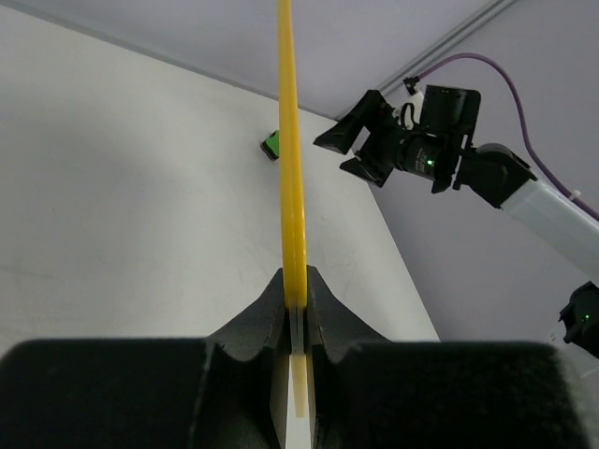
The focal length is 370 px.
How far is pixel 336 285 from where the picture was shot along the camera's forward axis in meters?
0.672

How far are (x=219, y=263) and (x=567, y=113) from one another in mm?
807

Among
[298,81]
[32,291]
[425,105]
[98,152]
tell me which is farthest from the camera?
[298,81]

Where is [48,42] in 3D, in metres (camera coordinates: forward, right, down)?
(0.443, -0.310, -0.229)

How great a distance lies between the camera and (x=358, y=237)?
0.824m

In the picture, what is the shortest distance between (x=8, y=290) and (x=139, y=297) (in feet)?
0.370

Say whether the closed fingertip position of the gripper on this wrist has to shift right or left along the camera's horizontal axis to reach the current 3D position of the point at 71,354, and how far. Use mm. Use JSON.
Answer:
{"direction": "left", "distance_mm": 19}

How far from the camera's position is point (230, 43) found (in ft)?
2.097

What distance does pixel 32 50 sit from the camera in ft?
1.386

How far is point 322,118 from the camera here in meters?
0.974

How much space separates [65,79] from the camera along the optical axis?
1.434 feet

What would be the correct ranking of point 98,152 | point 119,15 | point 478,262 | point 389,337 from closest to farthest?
point 98,152, point 119,15, point 389,337, point 478,262

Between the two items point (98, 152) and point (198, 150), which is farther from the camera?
point (198, 150)

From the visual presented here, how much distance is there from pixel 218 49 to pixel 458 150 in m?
0.443

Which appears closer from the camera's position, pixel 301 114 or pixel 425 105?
pixel 425 105

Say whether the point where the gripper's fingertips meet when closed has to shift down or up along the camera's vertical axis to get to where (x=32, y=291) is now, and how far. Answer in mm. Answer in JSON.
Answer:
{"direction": "down", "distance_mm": 36}

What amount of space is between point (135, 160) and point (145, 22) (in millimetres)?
237

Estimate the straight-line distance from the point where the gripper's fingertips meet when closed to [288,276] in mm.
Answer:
47

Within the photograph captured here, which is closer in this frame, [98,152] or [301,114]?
[98,152]

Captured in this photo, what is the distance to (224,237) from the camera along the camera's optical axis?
51.4cm

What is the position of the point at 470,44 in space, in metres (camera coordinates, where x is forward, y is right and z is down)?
(0.892, 0.413, -0.457)

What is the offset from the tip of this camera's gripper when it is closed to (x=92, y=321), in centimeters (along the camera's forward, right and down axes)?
(19.4, -19.6, 6.9)

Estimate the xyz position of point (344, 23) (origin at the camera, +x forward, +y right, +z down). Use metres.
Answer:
(0.711, 0.083, -0.403)

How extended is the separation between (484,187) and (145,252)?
0.410m

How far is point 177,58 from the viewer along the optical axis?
61.8 cm

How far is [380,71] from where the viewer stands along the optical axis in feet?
3.039

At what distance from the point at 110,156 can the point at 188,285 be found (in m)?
0.180
